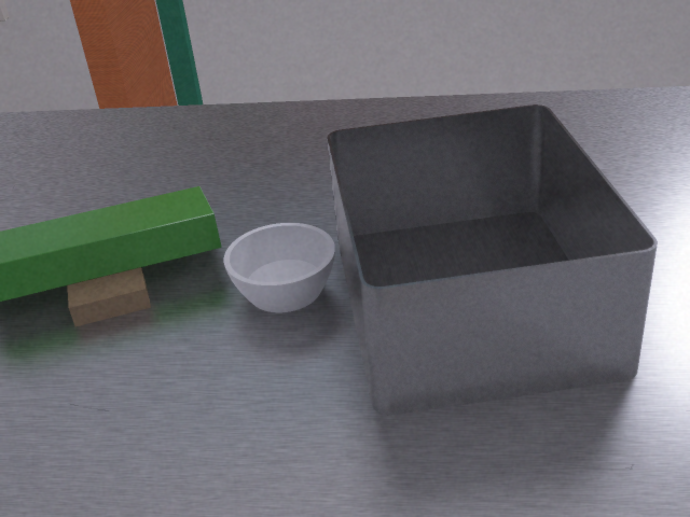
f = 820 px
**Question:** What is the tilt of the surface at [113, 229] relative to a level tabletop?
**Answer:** around 13 degrees

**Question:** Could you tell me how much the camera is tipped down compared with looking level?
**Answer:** around 34 degrees

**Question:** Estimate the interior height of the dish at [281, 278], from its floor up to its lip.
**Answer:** around 2.2 centimetres

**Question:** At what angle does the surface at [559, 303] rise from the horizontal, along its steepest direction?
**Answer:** around 90 degrees

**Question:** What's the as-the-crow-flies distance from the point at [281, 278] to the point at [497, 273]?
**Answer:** around 18.3 centimetres

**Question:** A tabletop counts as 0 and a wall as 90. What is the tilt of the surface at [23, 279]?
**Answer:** around 77 degrees

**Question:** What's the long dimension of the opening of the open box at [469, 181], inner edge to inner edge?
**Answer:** around 17.5 centimetres

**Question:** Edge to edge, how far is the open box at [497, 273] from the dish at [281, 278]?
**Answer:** around 0.5 centimetres

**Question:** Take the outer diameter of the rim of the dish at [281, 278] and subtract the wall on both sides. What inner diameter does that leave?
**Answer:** around 6.3 centimetres

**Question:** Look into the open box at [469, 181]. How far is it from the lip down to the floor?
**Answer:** around 8.2 centimetres

